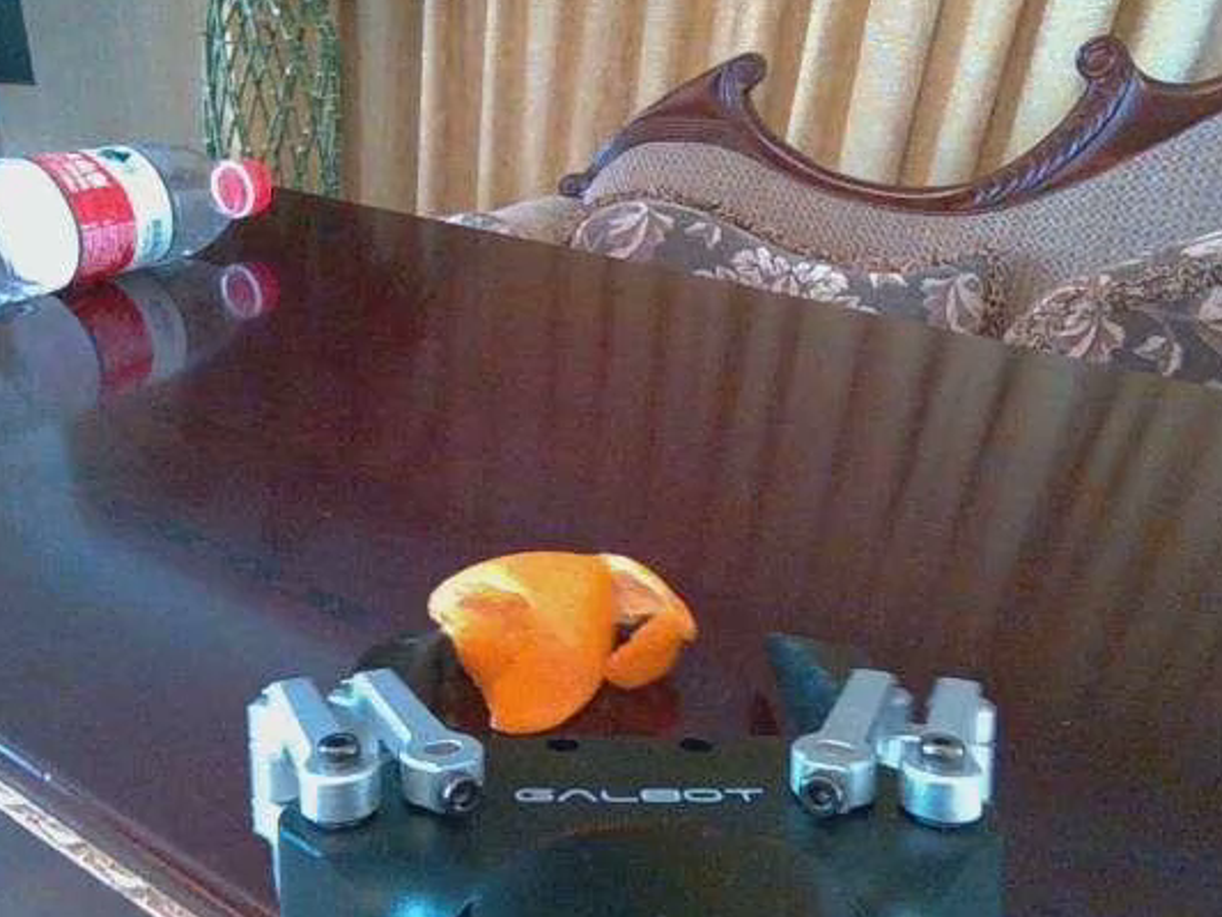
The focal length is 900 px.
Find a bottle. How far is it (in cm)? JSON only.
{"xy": [58, 221], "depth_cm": 40.5}
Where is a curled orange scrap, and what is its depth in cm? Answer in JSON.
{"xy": [557, 630], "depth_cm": 20.7}
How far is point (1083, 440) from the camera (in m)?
0.370
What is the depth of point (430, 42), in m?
2.399
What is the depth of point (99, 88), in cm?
243.8
